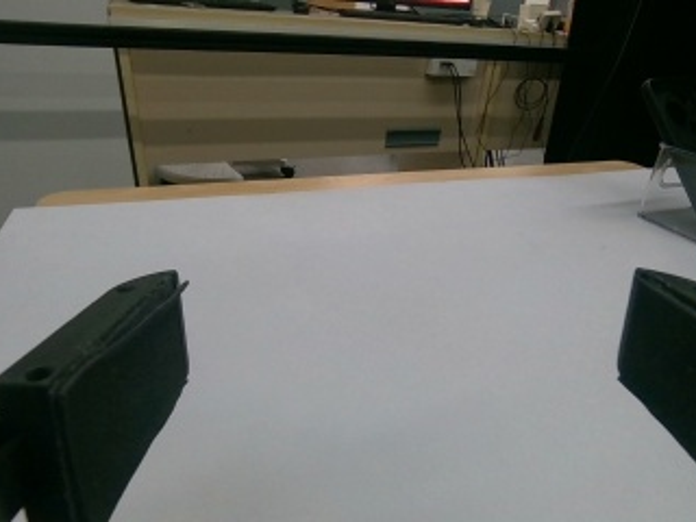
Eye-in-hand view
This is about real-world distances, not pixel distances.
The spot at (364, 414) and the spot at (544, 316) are 5.8 inches apart.
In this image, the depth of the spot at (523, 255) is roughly 14.8 inches.
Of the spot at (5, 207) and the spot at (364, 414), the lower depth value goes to the spot at (364, 414).
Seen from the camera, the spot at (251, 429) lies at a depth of 8.2 inches.
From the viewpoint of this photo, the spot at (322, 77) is 57.1 inches away.
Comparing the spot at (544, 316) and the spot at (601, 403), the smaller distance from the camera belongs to the spot at (601, 403).
